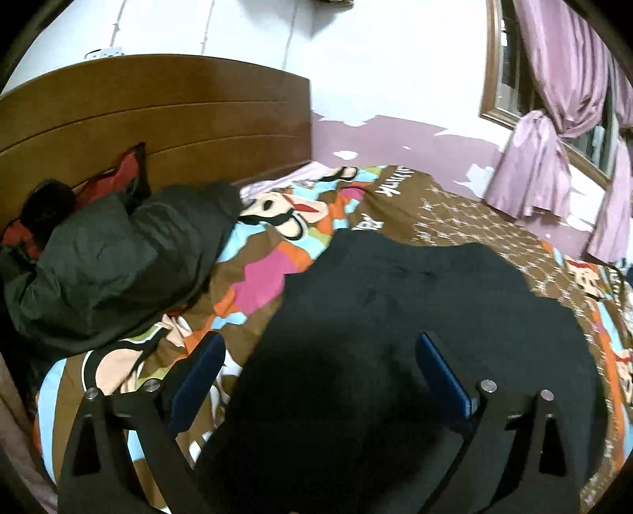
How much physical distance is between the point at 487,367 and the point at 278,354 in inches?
5.55

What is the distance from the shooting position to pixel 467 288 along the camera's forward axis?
0.563 feet

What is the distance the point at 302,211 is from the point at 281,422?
23.68 inches

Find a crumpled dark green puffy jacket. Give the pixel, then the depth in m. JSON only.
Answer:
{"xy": [110, 257], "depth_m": 0.211}

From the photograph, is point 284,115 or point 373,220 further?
point 284,115

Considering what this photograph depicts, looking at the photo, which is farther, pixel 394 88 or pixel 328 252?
pixel 394 88

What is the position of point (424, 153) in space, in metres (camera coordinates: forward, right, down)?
(1.014, 0.522, -0.557)

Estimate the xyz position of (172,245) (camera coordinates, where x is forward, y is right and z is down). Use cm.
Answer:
(29.1, -20.0, -2.9)

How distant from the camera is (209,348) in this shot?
0.301 ft

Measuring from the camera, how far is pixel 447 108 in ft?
2.761

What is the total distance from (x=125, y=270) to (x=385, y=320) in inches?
11.08

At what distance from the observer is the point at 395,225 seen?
1.999 feet

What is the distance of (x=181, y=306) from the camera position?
1.062 feet

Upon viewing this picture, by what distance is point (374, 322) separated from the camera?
0.513 ft

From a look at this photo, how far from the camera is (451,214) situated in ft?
2.375

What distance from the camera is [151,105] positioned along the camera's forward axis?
40.3cm

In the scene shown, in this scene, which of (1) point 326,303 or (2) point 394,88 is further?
(2) point 394,88

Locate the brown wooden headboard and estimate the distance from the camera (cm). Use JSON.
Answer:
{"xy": [158, 115], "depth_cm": 43.4}

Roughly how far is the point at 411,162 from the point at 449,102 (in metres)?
0.382
